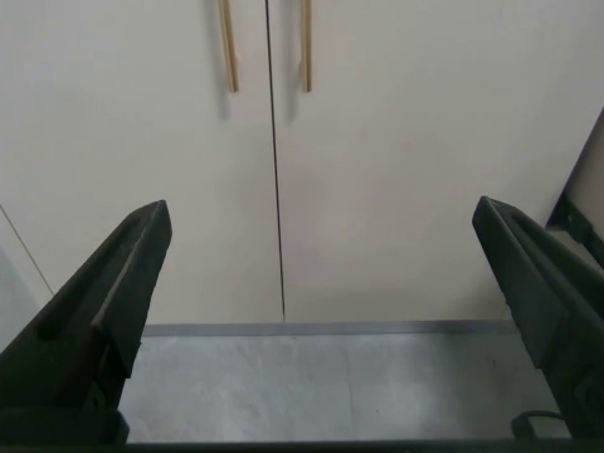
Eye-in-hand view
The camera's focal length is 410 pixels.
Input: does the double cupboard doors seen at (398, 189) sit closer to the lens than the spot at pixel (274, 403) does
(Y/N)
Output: Y.
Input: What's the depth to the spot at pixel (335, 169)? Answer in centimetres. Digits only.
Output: 55
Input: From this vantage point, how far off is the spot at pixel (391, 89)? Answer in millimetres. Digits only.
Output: 482
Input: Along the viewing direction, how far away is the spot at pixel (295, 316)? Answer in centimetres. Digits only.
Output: 76
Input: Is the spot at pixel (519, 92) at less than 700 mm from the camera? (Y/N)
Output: Y.
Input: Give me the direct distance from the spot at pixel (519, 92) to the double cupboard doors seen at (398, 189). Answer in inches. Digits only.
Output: 7
